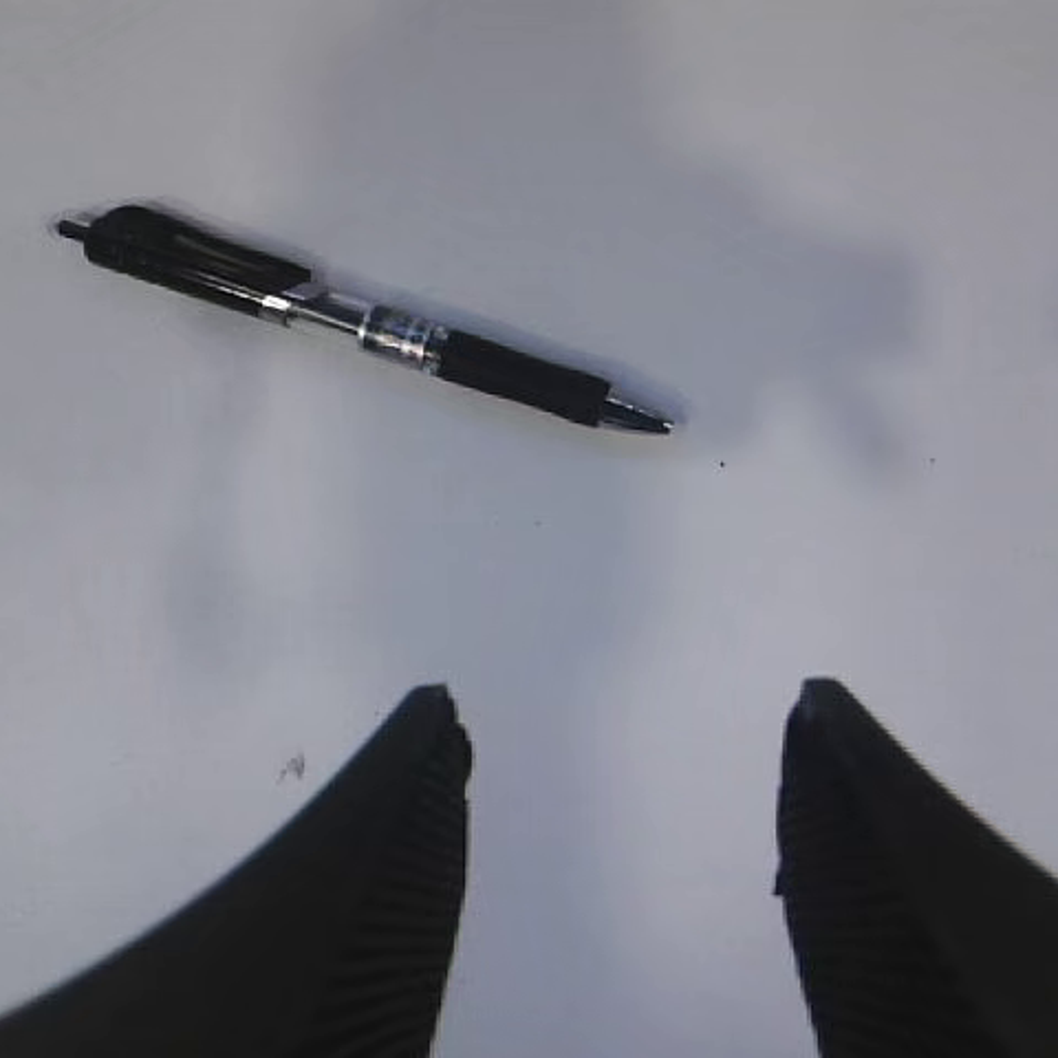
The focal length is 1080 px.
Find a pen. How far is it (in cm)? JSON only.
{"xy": [148, 243], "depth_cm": 24.7}
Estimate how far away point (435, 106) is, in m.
0.245
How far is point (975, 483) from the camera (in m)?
0.245
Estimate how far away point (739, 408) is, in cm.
24.8
